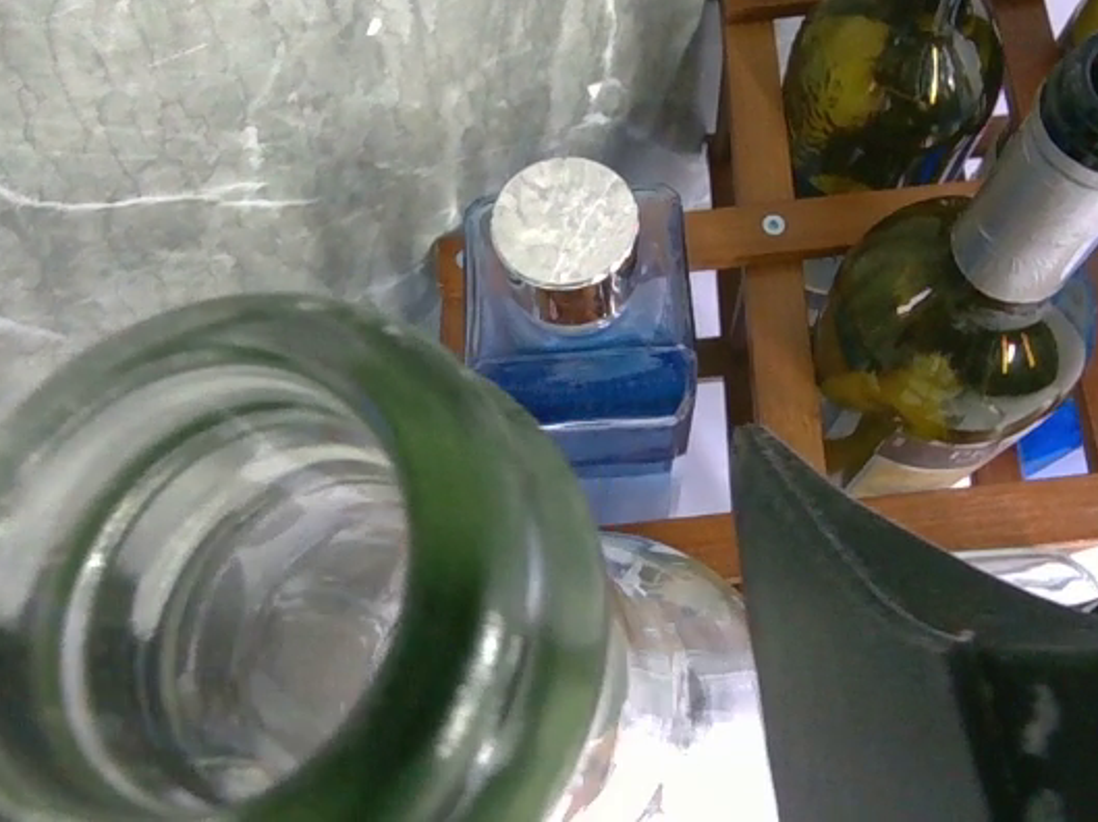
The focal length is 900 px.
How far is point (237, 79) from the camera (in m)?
0.198
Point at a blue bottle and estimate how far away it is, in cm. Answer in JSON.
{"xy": [578, 281], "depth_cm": 19.9}
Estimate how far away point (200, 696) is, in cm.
7.3
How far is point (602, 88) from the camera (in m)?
0.335
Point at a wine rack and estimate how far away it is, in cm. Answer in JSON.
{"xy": [760, 231], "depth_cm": 30.3}
